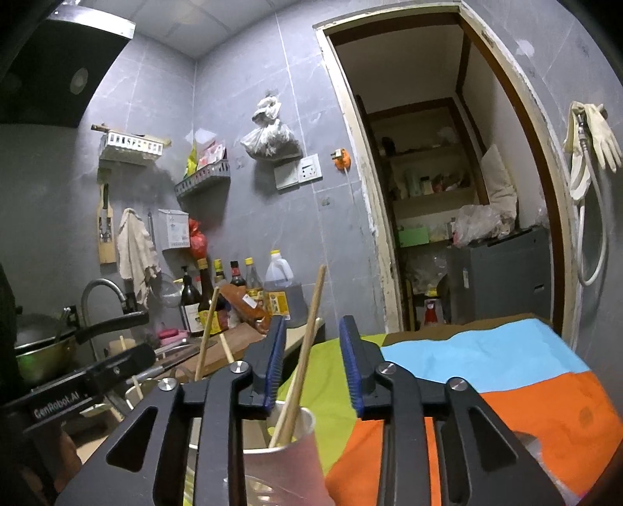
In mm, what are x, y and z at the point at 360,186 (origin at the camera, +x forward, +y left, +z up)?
(714, -160, 231)

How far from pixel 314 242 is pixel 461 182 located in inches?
62.73

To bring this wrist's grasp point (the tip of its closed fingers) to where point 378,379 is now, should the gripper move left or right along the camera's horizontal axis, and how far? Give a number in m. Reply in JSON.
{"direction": "right", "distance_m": 0.024}

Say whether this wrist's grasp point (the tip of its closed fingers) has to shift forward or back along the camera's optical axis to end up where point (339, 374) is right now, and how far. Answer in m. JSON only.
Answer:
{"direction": "forward", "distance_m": 0.239}

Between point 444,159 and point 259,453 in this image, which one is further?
point 444,159

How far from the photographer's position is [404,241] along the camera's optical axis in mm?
1726

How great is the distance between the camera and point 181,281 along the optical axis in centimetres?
84.6

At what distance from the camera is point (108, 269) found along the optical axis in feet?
1.948

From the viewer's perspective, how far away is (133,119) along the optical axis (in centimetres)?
68.2

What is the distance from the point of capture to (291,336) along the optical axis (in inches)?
25.73

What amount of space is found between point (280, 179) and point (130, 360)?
773 mm

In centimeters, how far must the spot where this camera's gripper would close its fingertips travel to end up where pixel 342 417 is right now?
21.4

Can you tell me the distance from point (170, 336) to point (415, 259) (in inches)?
69.12

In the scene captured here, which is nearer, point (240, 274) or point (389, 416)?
point (389, 416)

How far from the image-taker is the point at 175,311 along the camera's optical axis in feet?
2.717

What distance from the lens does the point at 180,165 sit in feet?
3.068

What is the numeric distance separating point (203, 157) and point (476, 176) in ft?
6.163

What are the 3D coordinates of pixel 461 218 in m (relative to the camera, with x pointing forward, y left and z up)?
(1.054, -0.792, 0.216)

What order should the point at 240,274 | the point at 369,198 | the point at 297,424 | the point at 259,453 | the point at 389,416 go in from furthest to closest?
the point at 240,274 → the point at 369,198 → the point at 297,424 → the point at 259,453 → the point at 389,416

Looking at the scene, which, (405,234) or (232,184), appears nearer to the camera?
(232,184)

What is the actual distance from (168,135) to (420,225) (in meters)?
1.872

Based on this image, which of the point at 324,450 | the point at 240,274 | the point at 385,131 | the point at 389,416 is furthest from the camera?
the point at 385,131

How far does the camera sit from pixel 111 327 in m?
0.316

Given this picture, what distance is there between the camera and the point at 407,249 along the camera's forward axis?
5.959 feet

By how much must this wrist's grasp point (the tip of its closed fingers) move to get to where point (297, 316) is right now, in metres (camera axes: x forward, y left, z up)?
(0.612, 0.038, -0.140)

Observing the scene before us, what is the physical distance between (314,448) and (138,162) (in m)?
1.024

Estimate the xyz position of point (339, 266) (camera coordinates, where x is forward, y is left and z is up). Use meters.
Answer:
(0.759, -0.097, -0.019)
